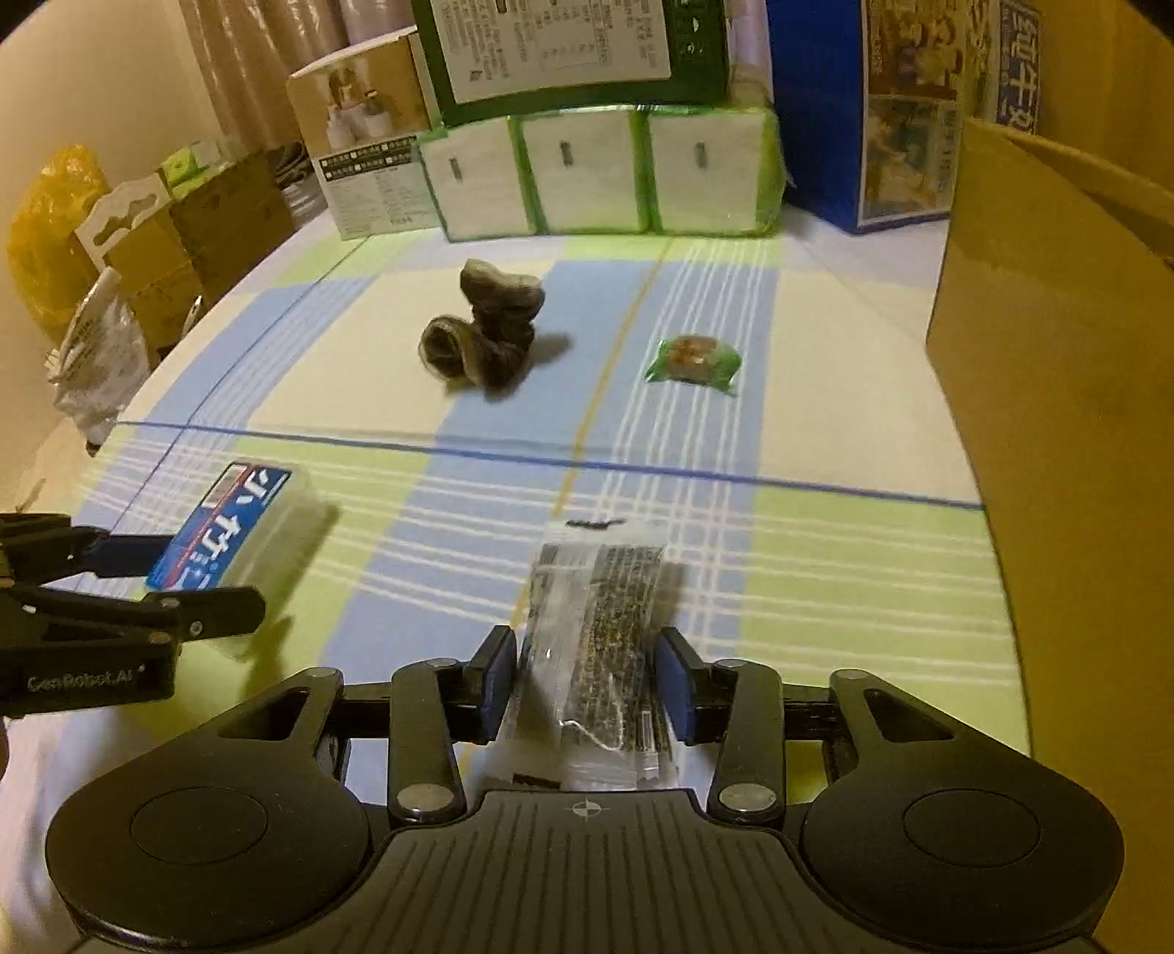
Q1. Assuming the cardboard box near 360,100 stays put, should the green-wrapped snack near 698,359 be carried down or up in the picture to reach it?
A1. up

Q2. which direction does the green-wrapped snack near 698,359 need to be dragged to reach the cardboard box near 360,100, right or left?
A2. left

